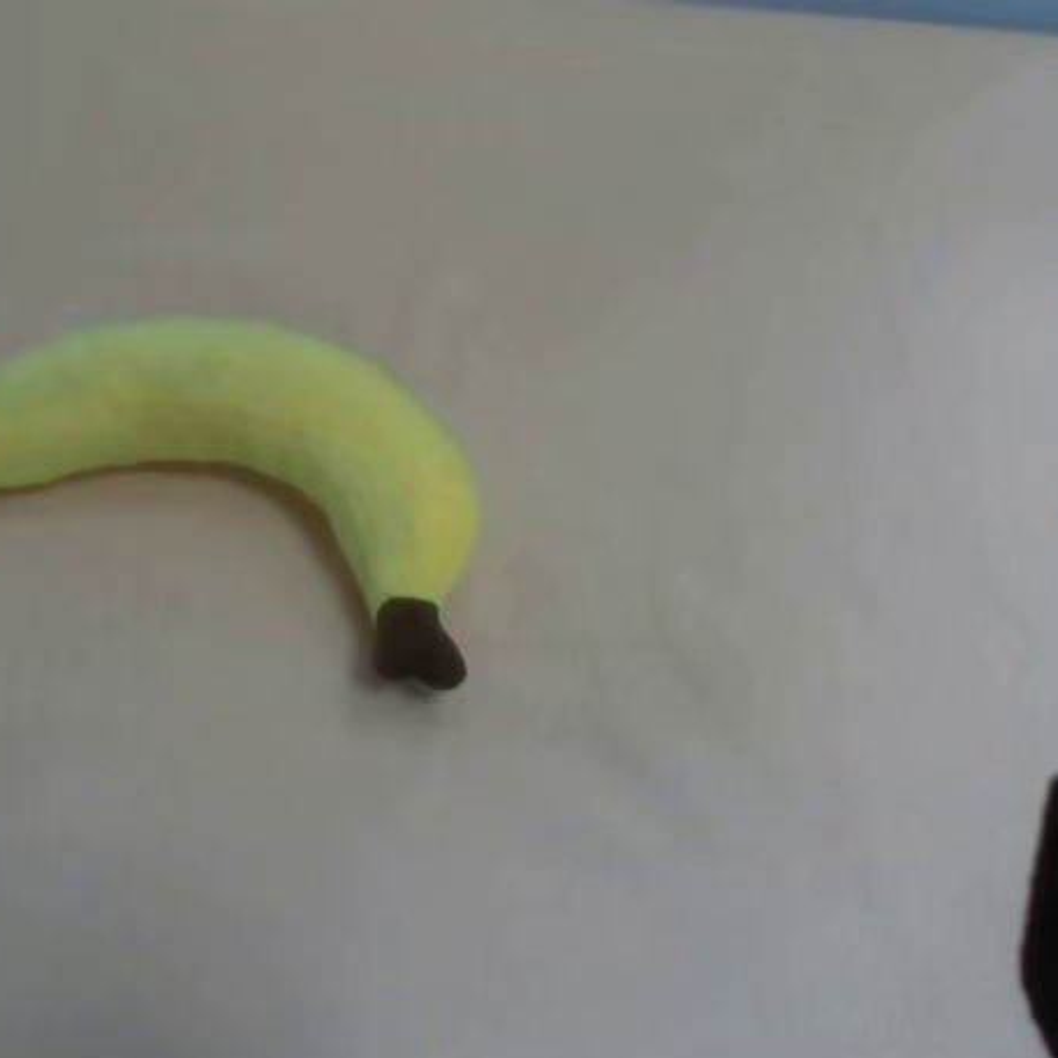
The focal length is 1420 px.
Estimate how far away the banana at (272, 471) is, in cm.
45.3
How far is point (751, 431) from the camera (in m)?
0.479
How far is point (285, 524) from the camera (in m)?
0.445
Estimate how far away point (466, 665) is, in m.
0.419
